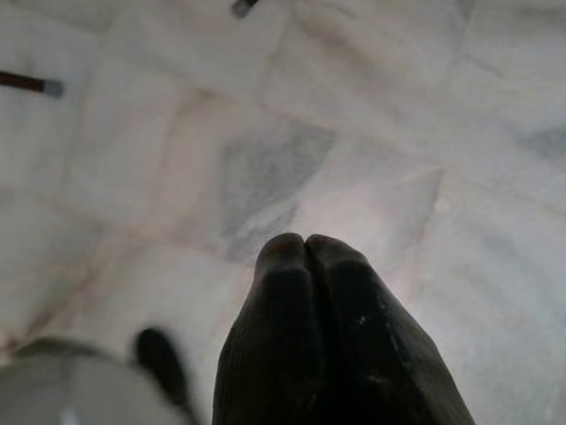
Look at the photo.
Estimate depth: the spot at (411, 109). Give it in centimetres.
72.6 centimetres
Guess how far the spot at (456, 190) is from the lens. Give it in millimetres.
710 millimetres
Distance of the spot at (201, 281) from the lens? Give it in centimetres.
66.0 centimetres
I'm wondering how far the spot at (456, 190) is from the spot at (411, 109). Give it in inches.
6.0 inches
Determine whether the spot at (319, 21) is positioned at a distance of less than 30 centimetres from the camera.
nope
